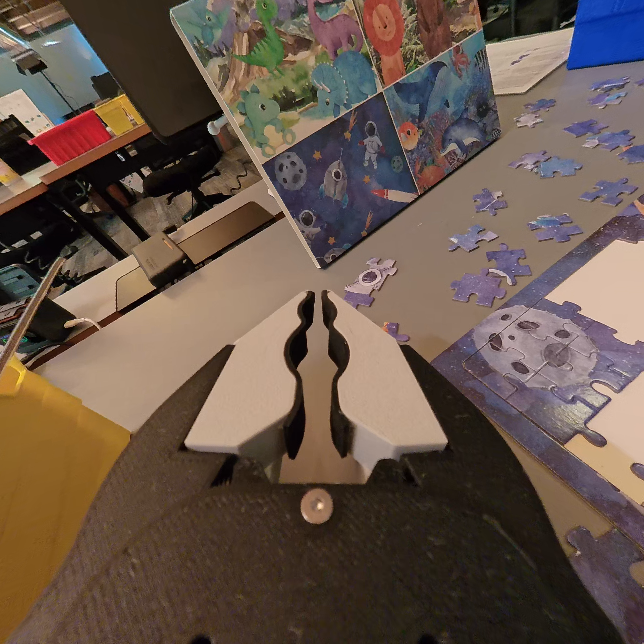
<question>Which of these is closer to the viewer: the upright four-picture reference board located at x=348, y=139 or the partly filled space puzzle board located at x=557, y=383?</question>
<answer>partly filled space puzzle board</answer>
<question>I'm trying to figure out if the point at x=93, y=526 or the grey table located at x=209, y=313 is closer to the camera. Which?</question>
<answer>point at x=93, y=526</answer>
<question>Give the depth of the yellow bin located at x=52, y=470 relative to the camera. Measure in centimeters.</question>
<answer>15.1</answer>
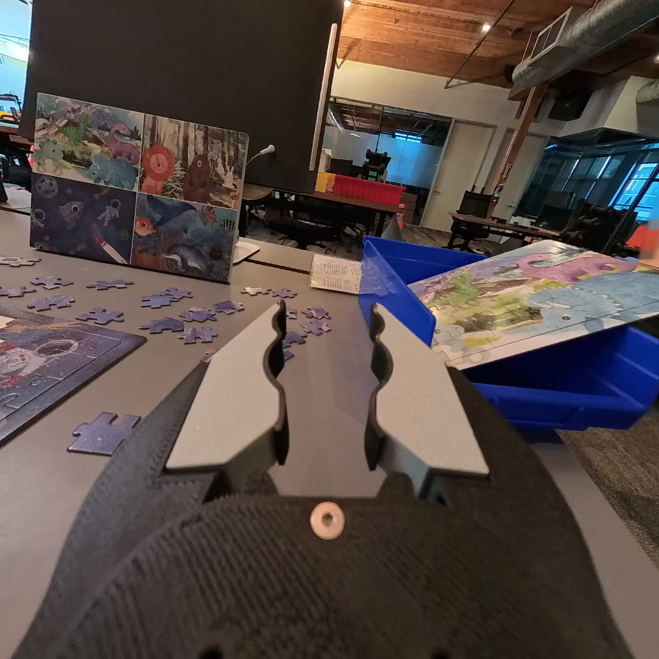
<question>Which of these is closer to the viewer: the printed sheet located at x=335, y=274 or the blue bin located at x=534, y=378?</question>
<answer>blue bin</answer>
<question>I'm trying to figure out if the point at x=633, y=126 or the table located at x=331, y=374 is closer to the camera. Which?</question>
<answer>table located at x=331, y=374</answer>
<question>Give the depth of the tilted dinosaur puzzle board located at x=534, y=296 relative to the camera. Measure in centimeters.</question>
<answer>32.1</answer>
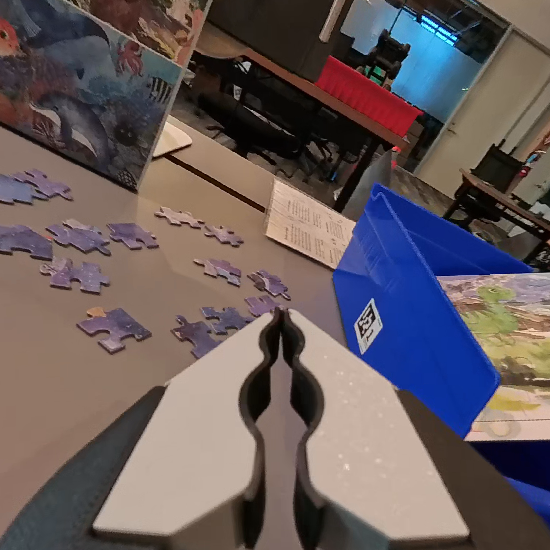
<question>Which of these is closer to the viewer: the point at x=518, y=389 or the paper sheet located at x=307, y=222?</question>
<answer>point at x=518, y=389</answer>
<question>I'm trying to figure out if the point at x=280, y=201 or the blue bin located at x=415, y=300 is closer to the camera. Which?</question>
<answer>blue bin located at x=415, y=300</answer>
<question>Give the depth of the point at x=398, y=122 relative to the camera. Measure in centimeters.</question>
<answer>165.1</answer>
